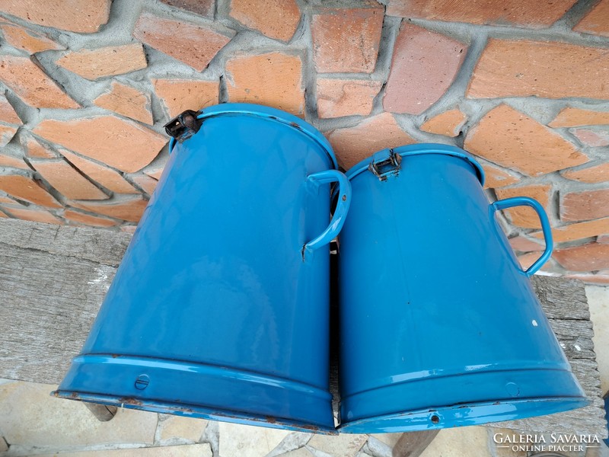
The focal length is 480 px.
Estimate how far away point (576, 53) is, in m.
0.625
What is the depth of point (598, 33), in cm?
60.7
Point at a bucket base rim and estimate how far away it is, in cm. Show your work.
Location: (197, 413)
Opposite edges: (51, 392), (336, 431)
Size in the image = sqrt((336 - 51)^2 + (431 - 392)^2) = 288 px
Actual size ≈ 27.6 cm
Depth = focal length * actual size / size in the image = 480 * 27.6 / 288 = 46.0 cm
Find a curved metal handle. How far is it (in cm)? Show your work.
Location: (337, 212)
Opposite edges: (304, 260), (339, 171)
Size in the image = sqrt((339 - 304)^2 + (260 - 171)^2) = 96 px
Actual size ≈ 11.8 cm
Depth = focal length * actual size / size in the image = 480 * 11.8 / 96 = 59.0 cm
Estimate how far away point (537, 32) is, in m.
0.619
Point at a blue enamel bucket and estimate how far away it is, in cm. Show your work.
Location: (225, 279)
Opposite edges: (180, 414), (280, 113)
Size in the image = sqrt((280 - 180)^2 + (414 - 113)^2) = 317 px
Actual size ≈ 35.9 cm
Depth = focal length * actual size / size in the image = 480 * 35.9 / 317 = 54.4 cm
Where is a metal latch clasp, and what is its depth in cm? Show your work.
Location: (183, 126)
Opposite edges: (167, 134), (199, 119)
Size in the image = sqrt((199 - 167)^2 + (134 - 119)^2) = 35 px
Actual size ≈ 4.9 cm
Depth = focal length * actual size / size in the image = 480 * 4.9 / 35 = 67.2 cm
